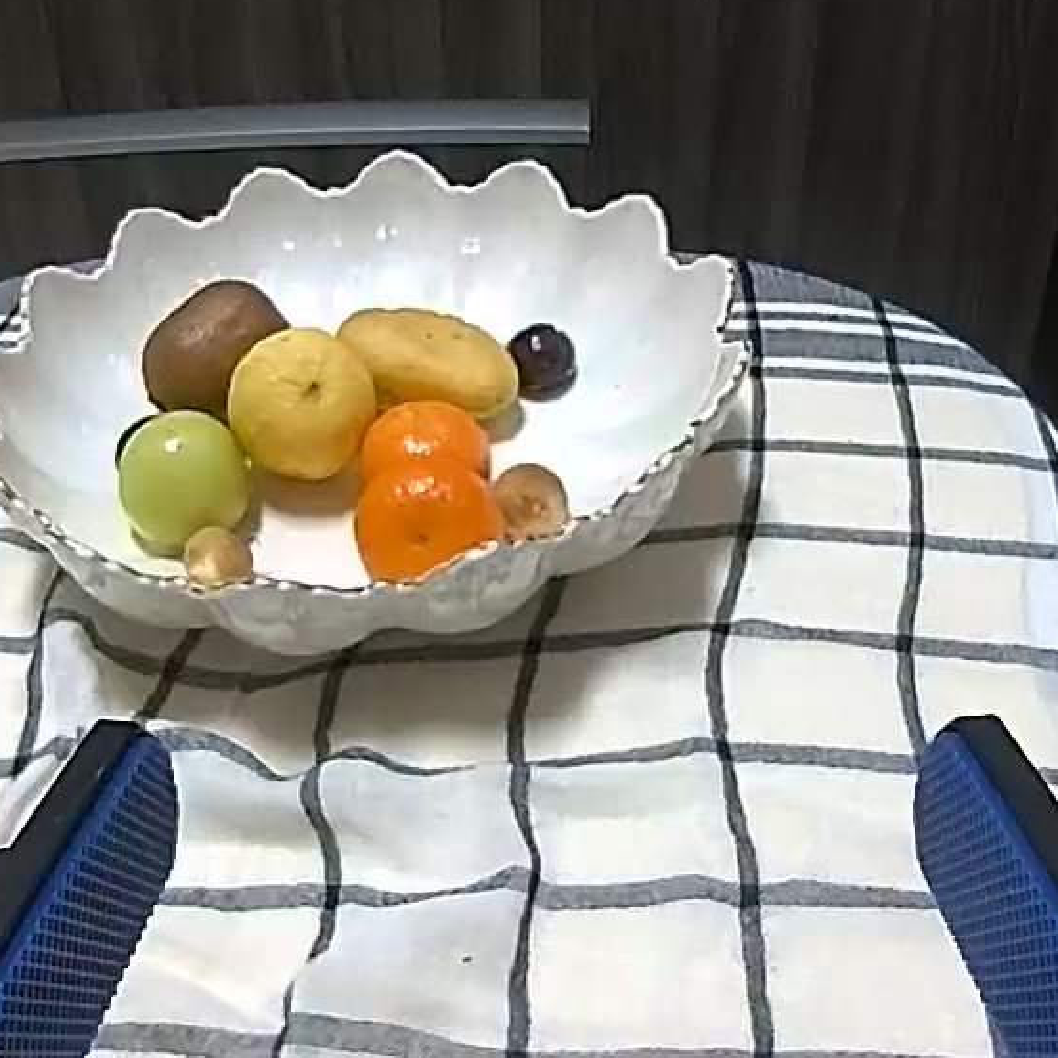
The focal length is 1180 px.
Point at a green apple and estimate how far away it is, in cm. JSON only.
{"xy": [184, 479], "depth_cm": 39.3}
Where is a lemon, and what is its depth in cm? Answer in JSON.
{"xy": [303, 402], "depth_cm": 40.3}
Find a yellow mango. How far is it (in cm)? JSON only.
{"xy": [433, 354], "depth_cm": 45.3}
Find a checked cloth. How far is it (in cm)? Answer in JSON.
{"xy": [582, 1013], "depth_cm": 27.1}
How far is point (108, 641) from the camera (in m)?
0.381
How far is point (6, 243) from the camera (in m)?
1.021
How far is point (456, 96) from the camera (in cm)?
93.7
